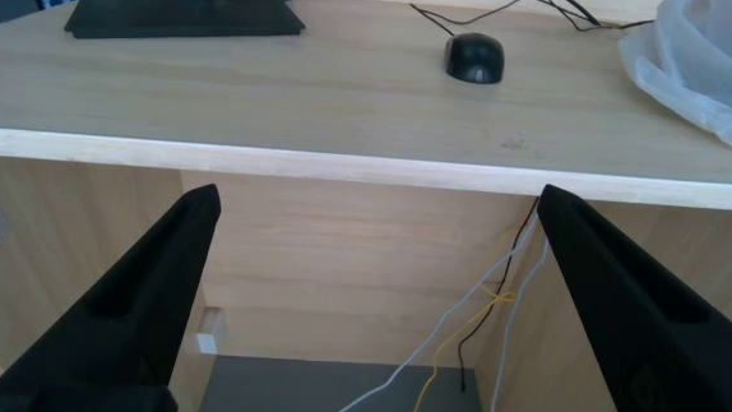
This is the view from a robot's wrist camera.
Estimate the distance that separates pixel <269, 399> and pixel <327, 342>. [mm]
206

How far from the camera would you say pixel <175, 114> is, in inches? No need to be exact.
10

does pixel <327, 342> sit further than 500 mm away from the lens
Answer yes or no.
yes

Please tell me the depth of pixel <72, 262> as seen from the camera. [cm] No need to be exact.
46

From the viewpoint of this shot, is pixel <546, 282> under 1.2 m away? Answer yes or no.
yes

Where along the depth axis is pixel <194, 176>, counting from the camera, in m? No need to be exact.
0.75

